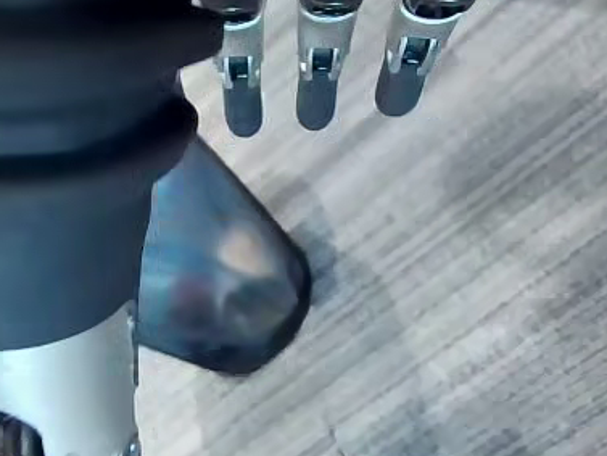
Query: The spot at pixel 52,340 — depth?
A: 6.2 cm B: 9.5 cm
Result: A
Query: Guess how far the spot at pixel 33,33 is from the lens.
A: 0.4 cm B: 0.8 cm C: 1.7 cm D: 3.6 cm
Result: D
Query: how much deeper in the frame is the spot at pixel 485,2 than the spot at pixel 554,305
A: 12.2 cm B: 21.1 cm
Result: B
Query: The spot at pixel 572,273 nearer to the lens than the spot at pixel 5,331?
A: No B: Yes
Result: A
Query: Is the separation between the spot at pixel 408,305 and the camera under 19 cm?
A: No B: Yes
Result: A
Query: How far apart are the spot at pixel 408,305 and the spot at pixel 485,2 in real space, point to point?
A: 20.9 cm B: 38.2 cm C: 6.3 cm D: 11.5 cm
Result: B
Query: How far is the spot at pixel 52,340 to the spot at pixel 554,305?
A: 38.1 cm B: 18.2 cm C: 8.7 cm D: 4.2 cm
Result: A
